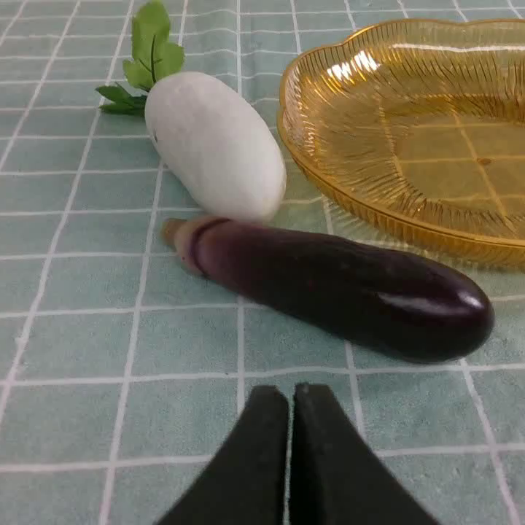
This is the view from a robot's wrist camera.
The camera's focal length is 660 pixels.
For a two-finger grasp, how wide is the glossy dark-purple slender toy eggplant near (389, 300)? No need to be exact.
About 4 cm.
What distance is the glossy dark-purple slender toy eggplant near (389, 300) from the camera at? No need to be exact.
Somewhere near 25 cm.
